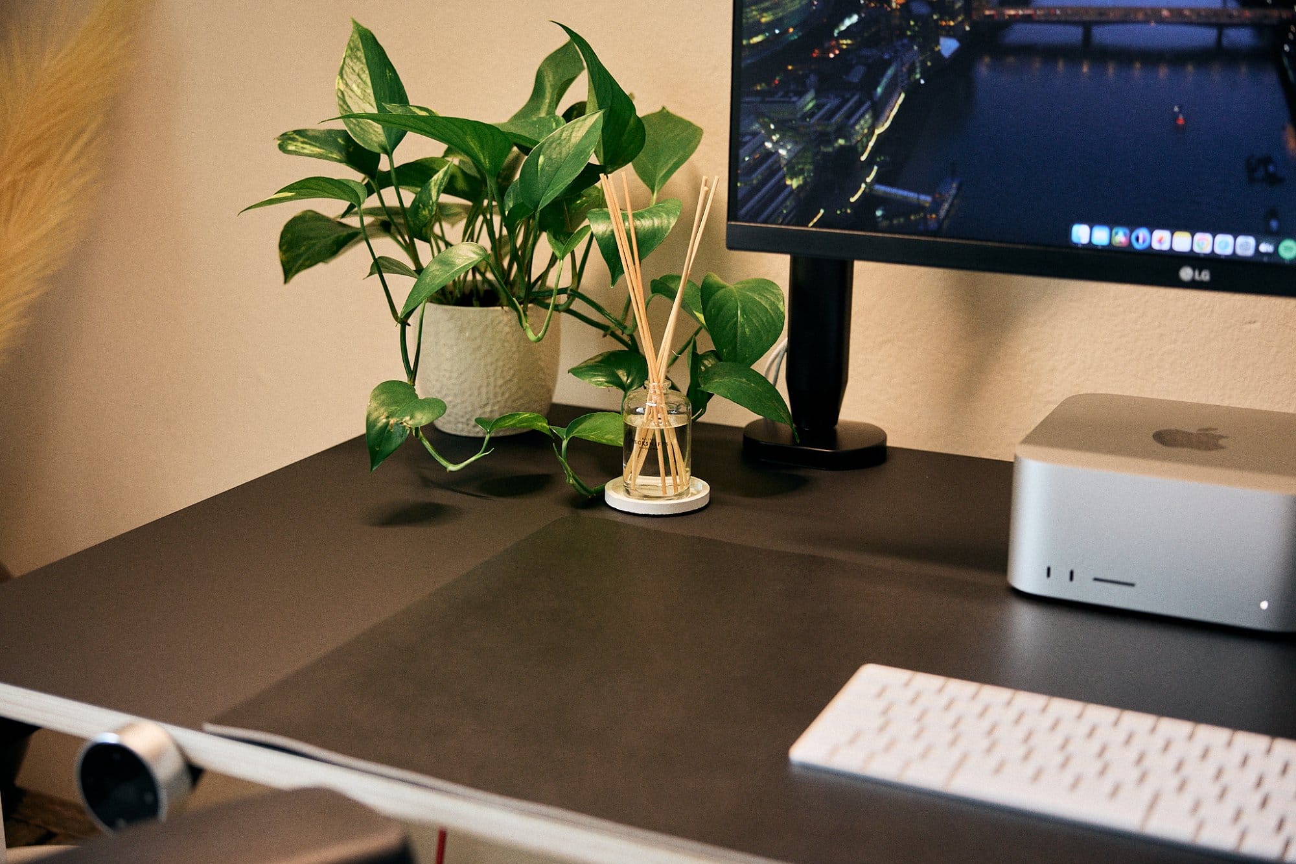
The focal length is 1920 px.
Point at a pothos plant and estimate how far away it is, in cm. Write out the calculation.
Location: (516, 235)
Opposite edges: (282, 134), (784, 402)
Size in the image = sqrt((784 - 282)^2 + (402 - 134)^2) = 569 px
True size: about 45.7 cm
Distance = focal length * true size / size in the image = 1920 * 45.7 / 569 = 154.2 cm
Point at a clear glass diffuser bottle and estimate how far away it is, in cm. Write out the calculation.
Location: (656, 443)
Opposite edges: (656, 384), (657, 500)
Size in the image = sqrt((657 - 656)^2 + (500 - 384)^2) = 116 px
True size: about 8.8 cm
Distance = focal length * true size / size in the image = 1920 * 8.8 / 116 = 145.7 cm
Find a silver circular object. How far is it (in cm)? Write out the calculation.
Location: (132, 776)
Opposite edges: (78, 790), (185, 761)
Size in the image = sqrt((185 - 78)^2 + (790 - 761)^2) = 111 px
True size: about 6.6 cm
Distance = focal length * true size / size in the image = 1920 * 6.6 / 111 = 114.2 cm
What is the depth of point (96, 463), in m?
2.141
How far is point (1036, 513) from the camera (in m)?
1.297
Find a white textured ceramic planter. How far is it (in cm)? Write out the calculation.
Location: (485, 365)
Opposite edges: (418, 361), (557, 369)
Size in the image = sqrt((557 - 418)^2 + (369 - 361)^2) = 139 px
True size: about 11.7 cm
Distance = focal length * true size / size in the image = 1920 * 11.7 / 139 = 161.6 cm
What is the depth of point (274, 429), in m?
2.008
